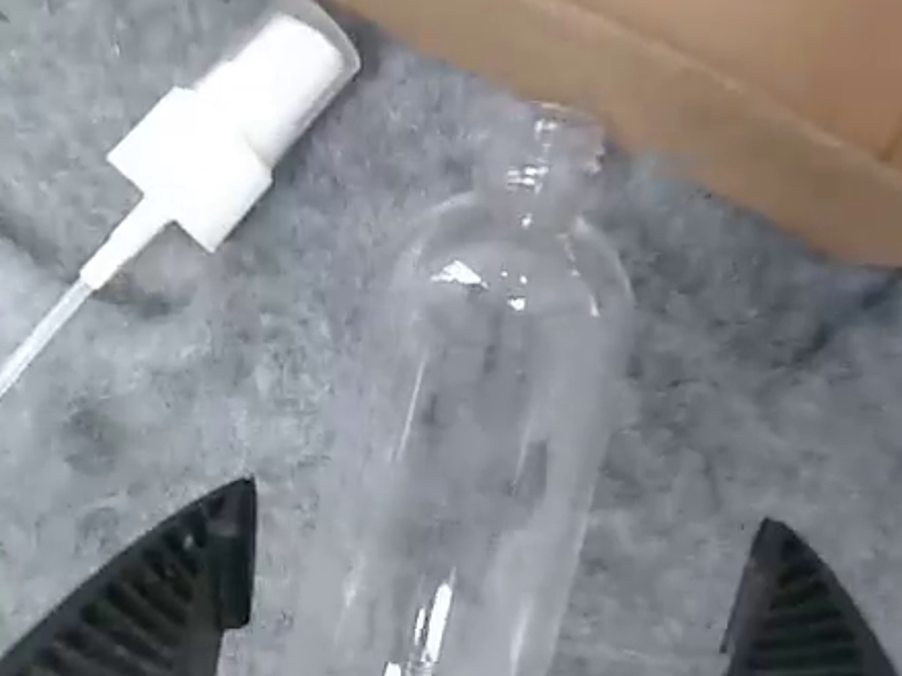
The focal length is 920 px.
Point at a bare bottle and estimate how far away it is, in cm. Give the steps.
Position in the image: (494, 368)
Edges: (333, 445), (589, 507)
Apparent size = √((589 - 333)² + (507 - 445)²) = 263 px
Actual size ≈ 4.9 cm
Distance = focal length · actual size / apparent size = 920 · 4.9 / 263 = 17.1 cm
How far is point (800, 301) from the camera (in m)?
0.171
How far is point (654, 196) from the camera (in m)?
0.168
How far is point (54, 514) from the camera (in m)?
0.171
